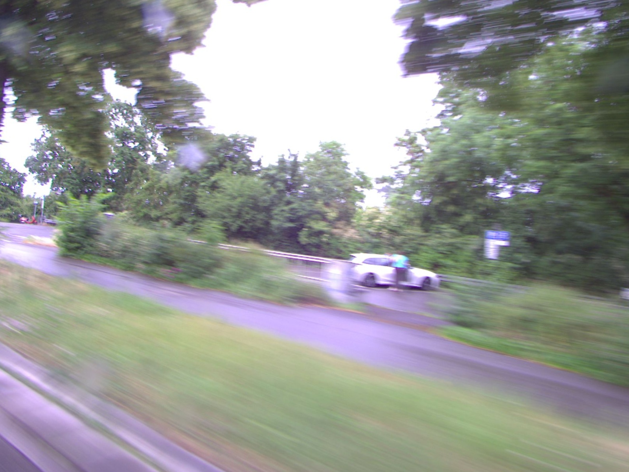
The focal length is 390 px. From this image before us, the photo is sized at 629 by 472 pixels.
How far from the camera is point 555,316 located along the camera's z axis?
6492 mm

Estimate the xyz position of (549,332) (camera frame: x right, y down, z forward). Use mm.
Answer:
(3809, 1509, 6254)

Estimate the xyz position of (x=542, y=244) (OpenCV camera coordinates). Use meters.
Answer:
(12.23, 0.47, 20.81)

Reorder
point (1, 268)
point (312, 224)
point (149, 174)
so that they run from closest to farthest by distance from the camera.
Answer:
point (1, 268), point (312, 224), point (149, 174)

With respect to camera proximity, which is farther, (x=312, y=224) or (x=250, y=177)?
(x=250, y=177)

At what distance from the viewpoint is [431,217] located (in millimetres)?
24349

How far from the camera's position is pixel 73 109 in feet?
34.3

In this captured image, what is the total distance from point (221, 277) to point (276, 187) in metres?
16.7

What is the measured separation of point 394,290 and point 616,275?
979cm

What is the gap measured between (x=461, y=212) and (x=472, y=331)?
18036 mm

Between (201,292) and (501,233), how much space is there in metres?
17.7

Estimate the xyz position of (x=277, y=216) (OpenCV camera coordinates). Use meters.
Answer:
(-2.39, -1.16, 24.86)

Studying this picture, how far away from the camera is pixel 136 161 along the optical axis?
4241 cm

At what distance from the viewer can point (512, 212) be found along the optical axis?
22143mm

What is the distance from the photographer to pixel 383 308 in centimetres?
1141

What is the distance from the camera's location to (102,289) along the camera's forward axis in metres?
6.99

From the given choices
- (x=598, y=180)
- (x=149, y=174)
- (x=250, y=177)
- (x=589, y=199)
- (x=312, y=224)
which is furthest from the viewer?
(x=149, y=174)

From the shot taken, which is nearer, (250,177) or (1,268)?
(1,268)

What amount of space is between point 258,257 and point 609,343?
7.57 m

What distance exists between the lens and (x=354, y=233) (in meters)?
24.6

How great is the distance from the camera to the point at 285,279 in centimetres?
891

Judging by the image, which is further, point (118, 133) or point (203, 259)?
point (118, 133)

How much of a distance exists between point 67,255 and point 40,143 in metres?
39.9
